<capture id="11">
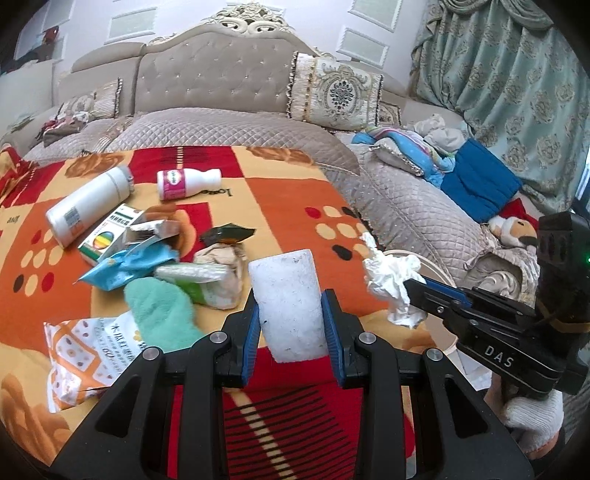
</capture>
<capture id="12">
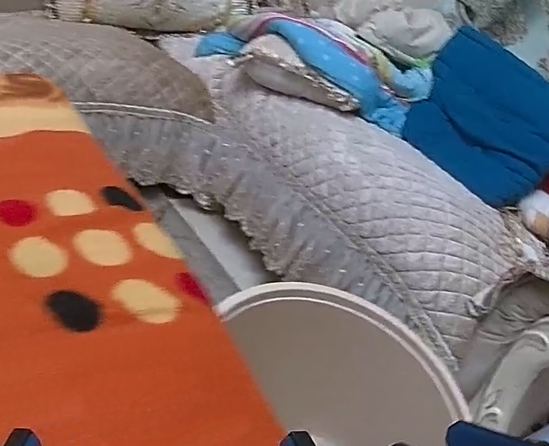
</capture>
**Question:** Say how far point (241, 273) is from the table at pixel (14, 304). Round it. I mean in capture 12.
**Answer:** Around 0.91 metres

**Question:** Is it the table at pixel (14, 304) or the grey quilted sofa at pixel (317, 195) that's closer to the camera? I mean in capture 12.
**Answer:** The table

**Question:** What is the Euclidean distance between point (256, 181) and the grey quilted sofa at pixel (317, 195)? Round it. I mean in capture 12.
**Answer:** Around 0.20 metres

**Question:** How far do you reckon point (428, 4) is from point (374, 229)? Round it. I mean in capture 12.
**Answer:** Around 1.12 metres

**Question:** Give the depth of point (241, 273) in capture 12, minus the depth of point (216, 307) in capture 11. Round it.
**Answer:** 0.89 metres

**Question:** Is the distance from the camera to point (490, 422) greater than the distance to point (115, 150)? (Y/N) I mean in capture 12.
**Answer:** N

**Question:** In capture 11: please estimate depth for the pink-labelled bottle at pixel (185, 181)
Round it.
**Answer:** Around 0.32 metres

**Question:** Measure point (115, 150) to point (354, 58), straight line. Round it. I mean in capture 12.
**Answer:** Around 0.62 metres

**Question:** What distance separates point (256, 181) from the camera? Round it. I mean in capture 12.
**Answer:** Around 1.09 metres

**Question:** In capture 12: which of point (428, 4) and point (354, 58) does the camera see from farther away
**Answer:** Point (428, 4)

